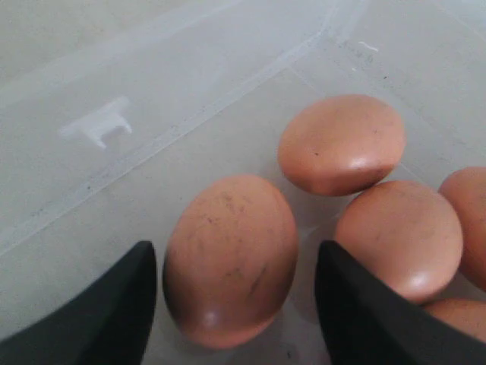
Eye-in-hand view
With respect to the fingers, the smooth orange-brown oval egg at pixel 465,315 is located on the right.
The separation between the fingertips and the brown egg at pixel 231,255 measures 1.9 centimeters.
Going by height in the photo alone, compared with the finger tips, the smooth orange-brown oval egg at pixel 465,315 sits lower.
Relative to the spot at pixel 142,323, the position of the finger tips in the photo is higher.
